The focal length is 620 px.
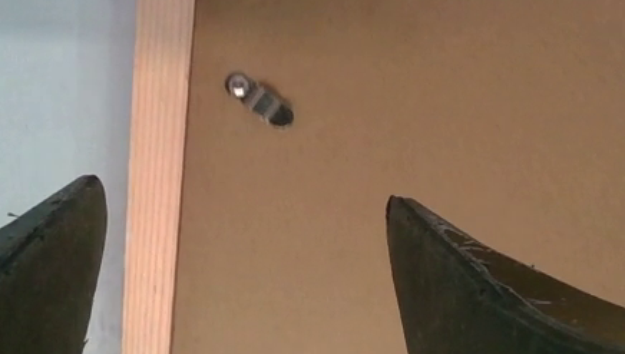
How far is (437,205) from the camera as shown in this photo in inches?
8.54

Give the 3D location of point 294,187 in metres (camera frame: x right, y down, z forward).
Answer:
(-0.006, 0.003, 0.204)

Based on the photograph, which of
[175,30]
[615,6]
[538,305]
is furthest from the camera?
[615,6]

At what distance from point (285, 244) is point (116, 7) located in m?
0.10

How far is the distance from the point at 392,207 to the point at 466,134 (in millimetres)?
69

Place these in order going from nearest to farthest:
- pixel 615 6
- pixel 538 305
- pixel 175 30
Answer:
pixel 538 305 < pixel 175 30 < pixel 615 6

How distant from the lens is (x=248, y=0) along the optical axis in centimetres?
17.9

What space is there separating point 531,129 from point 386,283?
2.83 inches

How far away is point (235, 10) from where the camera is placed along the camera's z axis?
0.18m

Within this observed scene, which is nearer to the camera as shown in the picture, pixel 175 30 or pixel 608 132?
pixel 175 30

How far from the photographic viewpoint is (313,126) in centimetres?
19.8

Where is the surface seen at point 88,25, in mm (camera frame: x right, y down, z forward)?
(-66, -44, 172)

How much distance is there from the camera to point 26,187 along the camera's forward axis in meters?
0.18

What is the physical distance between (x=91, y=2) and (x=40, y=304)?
0.10 m

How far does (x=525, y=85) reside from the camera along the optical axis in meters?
0.21

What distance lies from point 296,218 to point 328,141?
0.094ft

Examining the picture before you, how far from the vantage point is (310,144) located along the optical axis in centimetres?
20.0

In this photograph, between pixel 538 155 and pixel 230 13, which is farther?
pixel 538 155

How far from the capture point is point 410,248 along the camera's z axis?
0.13 metres

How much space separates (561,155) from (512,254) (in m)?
0.04

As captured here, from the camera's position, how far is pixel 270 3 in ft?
0.59

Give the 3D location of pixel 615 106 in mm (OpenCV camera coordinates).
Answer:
(102, -24, 218)

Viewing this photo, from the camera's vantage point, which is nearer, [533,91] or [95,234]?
[95,234]
